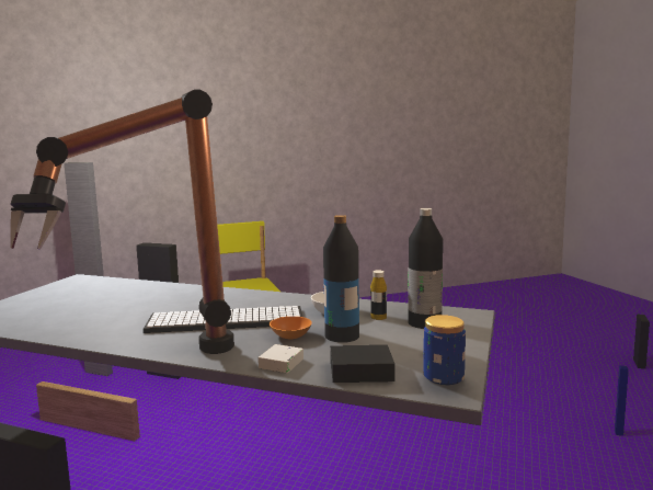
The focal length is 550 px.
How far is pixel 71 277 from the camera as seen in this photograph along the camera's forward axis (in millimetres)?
2032

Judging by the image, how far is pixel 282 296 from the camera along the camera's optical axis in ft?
5.78

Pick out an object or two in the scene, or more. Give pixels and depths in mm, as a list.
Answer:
- box (281, 359): 1213 mm
- bowl (290, 325): 1461 mm
- bottle (378, 296): 1520 mm
- keyboard (236, 321): 1483 mm

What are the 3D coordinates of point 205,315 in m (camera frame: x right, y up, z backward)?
(-0.287, -0.166, -1.284)

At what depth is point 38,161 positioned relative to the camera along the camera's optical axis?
1166mm

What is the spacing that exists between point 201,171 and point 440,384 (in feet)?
2.27

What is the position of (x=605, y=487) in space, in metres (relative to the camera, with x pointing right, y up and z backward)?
(1.102, -0.960, -2.287)

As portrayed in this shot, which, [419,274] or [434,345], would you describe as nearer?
[434,345]

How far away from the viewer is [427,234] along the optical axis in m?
1.42

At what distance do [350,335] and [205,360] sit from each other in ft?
1.18

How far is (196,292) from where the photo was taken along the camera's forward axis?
1823 millimetres

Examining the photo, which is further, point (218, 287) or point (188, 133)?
point (218, 287)

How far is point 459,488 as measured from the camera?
227.1 cm

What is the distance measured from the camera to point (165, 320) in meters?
1.50

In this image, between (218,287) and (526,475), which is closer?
(218,287)

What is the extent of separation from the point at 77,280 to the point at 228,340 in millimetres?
979

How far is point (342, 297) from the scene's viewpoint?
1351mm

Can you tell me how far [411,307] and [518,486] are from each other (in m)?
1.26
